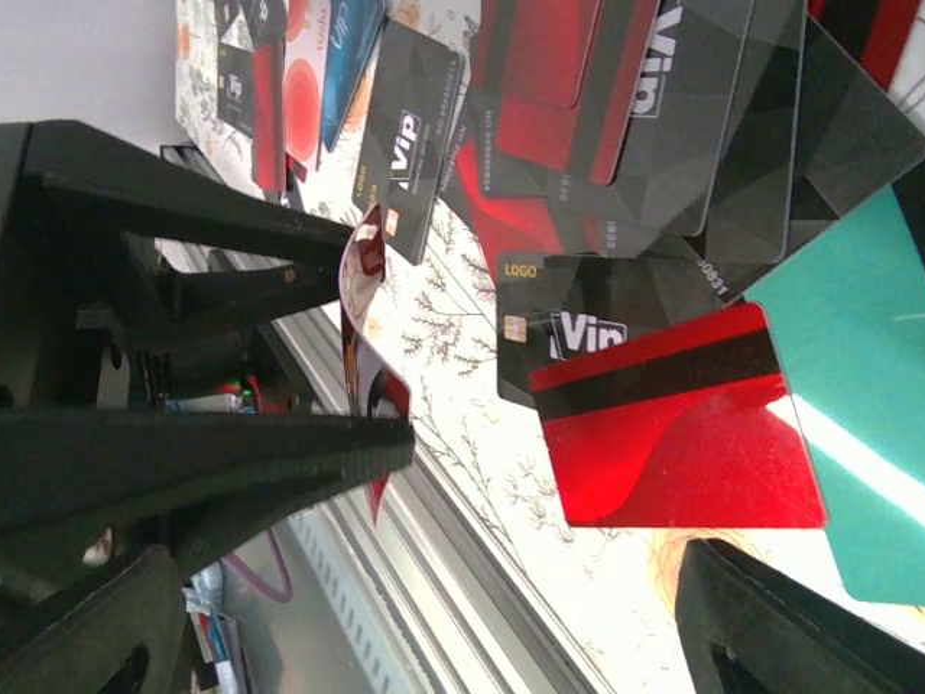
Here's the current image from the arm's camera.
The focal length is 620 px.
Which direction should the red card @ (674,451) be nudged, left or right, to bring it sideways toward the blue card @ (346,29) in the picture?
left
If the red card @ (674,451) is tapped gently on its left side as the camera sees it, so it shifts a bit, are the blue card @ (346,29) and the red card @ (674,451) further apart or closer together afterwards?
further apart
